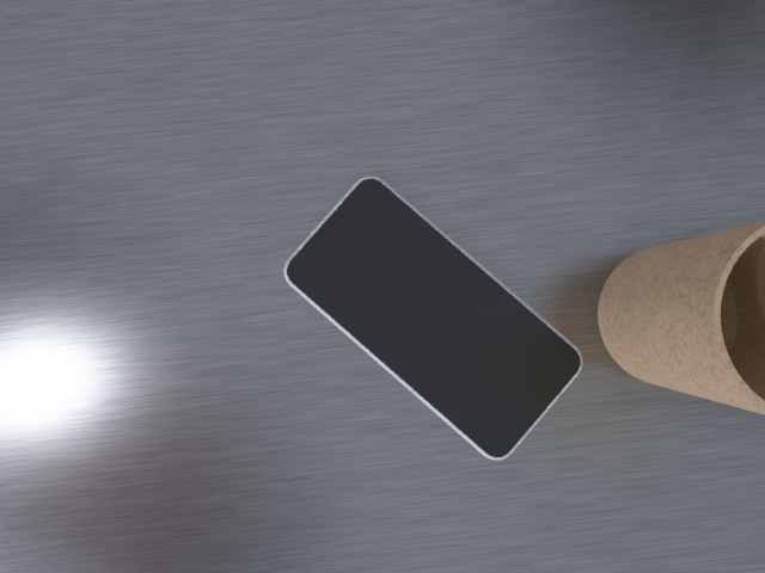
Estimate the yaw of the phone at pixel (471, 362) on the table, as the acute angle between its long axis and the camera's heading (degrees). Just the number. 51
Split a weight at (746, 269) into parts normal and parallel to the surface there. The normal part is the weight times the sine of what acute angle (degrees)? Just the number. 0
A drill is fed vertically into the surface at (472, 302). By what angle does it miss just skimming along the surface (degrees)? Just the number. 90
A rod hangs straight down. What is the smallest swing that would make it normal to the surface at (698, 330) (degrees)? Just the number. 90
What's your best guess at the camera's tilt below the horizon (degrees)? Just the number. 87
